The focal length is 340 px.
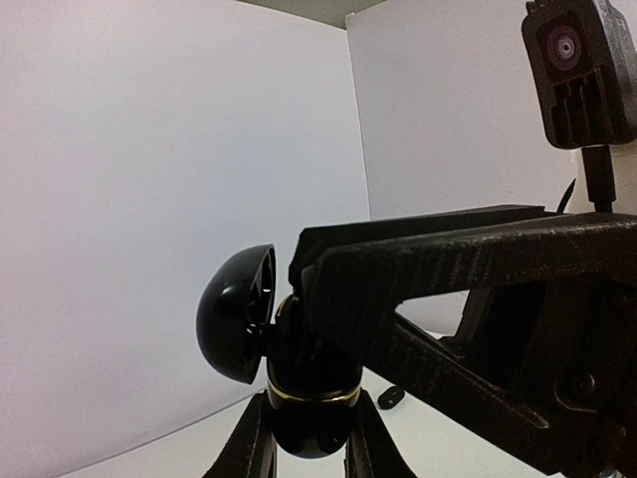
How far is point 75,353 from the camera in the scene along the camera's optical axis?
460 millimetres

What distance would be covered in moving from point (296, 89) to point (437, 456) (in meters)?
0.831

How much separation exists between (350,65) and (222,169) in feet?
1.817

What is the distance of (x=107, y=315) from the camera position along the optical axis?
506 millimetres

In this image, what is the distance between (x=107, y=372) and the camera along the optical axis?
50.0cm

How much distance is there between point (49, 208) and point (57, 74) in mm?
228

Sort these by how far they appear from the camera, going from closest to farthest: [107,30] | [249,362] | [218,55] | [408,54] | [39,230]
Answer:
[249,362], [39,230], [107,30], [218,55], [408,54]

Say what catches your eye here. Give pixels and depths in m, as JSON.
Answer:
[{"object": "charging case", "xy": [308, 394], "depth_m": 0.071}, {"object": "wireless bluetooth earbuds", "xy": [390, 398], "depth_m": 0.600}]

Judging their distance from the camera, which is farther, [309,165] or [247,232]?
[309,165]

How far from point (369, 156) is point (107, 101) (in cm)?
72.1

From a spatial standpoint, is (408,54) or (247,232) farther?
(408,54)

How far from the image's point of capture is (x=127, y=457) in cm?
47.4

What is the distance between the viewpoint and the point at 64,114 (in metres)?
0.435

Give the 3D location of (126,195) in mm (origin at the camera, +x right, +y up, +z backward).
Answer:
(-315, 65, -527)

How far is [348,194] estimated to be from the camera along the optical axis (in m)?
0.937

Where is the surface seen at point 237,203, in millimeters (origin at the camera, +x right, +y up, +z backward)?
(-147, 61, -688)

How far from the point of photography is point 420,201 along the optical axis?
888mm

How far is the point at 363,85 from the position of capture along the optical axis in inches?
36.75
